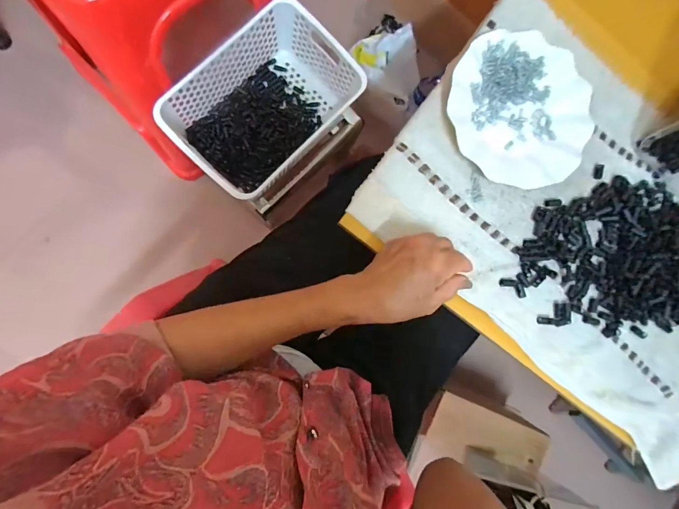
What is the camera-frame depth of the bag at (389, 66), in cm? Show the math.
Opposite edges: (379, 33), (404, 108)
True span across the view ≈ 19.9 cm
Span in the image = √((404 − 379)² + (108 − 33)²) = 79 px
Focal length ≈ 330 px
Depth = focal length × true span ÷ span in the image = 330 × 19.9 ÷ 79 = 83.1 cm
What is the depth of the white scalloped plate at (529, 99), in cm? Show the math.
Opposite edges: (523, 30), (523, 189)
True span across the view ≈ 19.2 cm
Span in the image = 189 − 30 = 159 px
Depth = focal length × true span ÷ span in the image = 330 × 19.2 ÷ 159 = 39.8 cm
